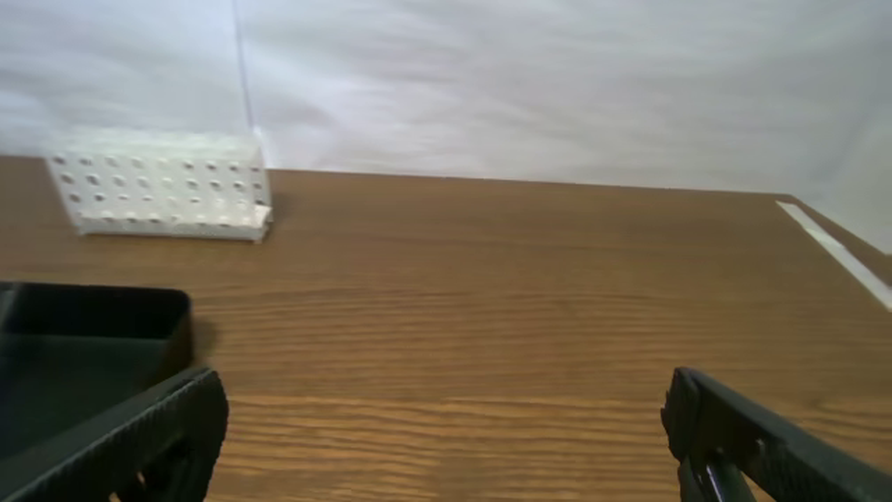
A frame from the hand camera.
**Question:** Tell the distance of the fingers tips to the white rack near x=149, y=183. (in centimeters)
**Answer:** 43.8 centimeters.

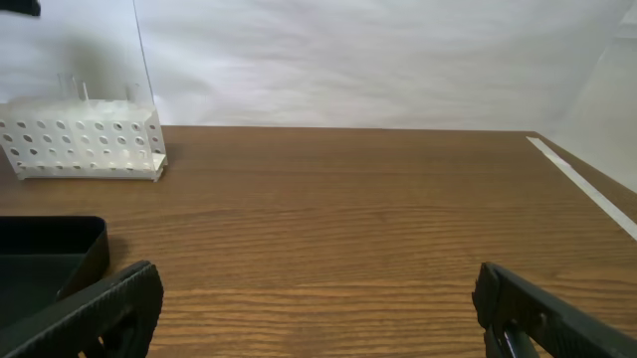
**Question:** Tell the distance of the fingers tips to the tray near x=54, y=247. (in centimeters)
**Answer:** 34.1 centimeters.

